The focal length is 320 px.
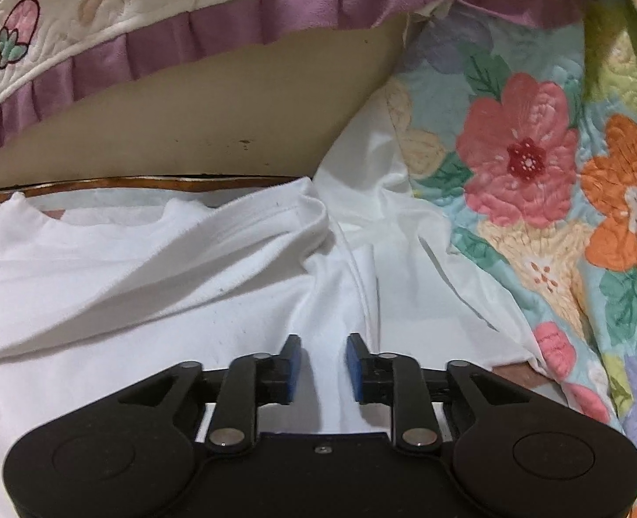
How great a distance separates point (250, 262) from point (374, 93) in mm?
203

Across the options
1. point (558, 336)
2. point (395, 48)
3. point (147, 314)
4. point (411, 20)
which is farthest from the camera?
point (395, 48)

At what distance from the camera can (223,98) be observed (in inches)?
10.46

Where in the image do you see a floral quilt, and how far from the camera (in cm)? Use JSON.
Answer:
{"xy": [545, 162], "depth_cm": 26.5}

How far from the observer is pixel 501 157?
0.278m

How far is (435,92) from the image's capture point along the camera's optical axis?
0.248 meters

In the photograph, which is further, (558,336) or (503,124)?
(503,124)

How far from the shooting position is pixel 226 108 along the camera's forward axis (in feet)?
0.898

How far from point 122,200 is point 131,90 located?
10.5 cm

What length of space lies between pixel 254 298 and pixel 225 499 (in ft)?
0.423

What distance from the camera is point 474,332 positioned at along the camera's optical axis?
21.7 cm

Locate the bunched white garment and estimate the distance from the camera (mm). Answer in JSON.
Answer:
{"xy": [151, 281], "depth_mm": 162}

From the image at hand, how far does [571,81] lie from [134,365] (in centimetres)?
40.5

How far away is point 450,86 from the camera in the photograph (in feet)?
0.793

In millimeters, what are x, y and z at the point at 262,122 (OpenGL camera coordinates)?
(-53, 130, -290)

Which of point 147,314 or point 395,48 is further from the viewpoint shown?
point 395,48

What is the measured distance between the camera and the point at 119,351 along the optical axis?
0.442 ft

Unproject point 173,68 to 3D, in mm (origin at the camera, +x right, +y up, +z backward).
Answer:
(-125, 166, -230)

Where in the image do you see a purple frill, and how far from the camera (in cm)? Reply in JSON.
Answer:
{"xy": [195, 31], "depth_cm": 20.4}

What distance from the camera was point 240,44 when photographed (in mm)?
212
